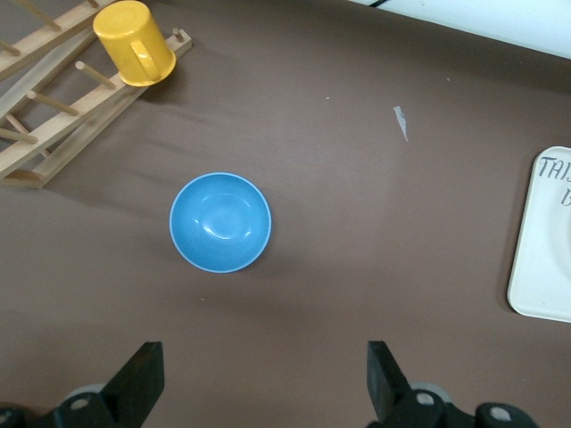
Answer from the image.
Depth aside, aligning with the blue bowl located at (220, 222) needs a move of 0.087 m to the left and 0.027 m up.
To point right at the yellow mug, the image-frame shift for the gripper is up.
Relative to the jaws, the side-to-side position of the yellow mug is 0.160 m to the left.
The approach-axis offset between the TCP and the blue bowl is 0.336 m.
The distance between the camera and the yellow mug comes out to 0.385 m.
